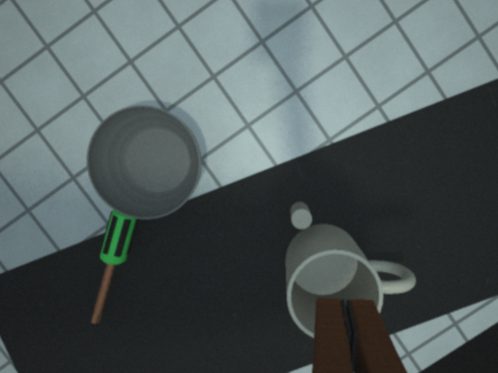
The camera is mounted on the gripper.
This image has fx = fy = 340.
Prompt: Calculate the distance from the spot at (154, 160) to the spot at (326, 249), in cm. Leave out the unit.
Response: 18

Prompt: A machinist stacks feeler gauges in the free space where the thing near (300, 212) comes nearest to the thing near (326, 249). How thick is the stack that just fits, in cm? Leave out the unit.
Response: 1

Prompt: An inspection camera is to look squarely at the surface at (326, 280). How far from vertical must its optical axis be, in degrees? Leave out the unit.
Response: 0

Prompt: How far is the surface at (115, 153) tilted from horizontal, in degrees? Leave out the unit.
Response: 52

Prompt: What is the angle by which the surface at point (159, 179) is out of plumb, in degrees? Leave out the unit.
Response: 90

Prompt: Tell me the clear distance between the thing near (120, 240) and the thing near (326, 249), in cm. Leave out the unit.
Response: 15

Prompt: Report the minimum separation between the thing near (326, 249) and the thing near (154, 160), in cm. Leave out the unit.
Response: 10

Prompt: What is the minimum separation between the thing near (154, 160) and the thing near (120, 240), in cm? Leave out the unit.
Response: 1

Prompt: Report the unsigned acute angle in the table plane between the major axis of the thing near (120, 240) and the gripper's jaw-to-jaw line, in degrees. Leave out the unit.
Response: 74

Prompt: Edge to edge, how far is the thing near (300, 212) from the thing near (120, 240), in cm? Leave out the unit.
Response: 15

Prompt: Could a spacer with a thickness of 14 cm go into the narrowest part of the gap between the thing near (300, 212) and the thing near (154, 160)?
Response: No.

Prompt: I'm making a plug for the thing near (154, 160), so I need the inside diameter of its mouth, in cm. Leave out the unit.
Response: 10

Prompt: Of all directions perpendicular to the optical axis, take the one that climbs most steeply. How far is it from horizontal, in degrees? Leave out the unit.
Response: 10

